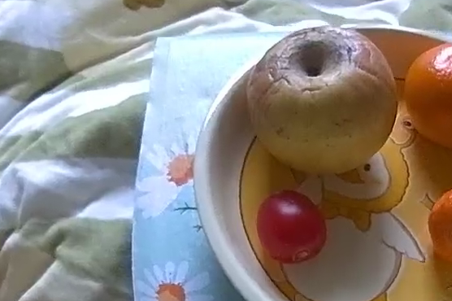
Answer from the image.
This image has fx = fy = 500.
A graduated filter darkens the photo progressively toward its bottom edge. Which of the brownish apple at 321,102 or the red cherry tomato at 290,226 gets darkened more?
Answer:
The red cherry tomato
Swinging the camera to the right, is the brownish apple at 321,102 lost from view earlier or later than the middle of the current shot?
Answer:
Later
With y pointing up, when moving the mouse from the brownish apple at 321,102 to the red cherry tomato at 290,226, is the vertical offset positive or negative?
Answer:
Negative
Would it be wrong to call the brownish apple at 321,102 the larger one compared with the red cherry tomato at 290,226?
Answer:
No
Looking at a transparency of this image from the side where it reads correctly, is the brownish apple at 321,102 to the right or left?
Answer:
Right
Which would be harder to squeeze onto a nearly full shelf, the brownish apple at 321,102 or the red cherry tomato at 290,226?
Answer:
The brownish apple
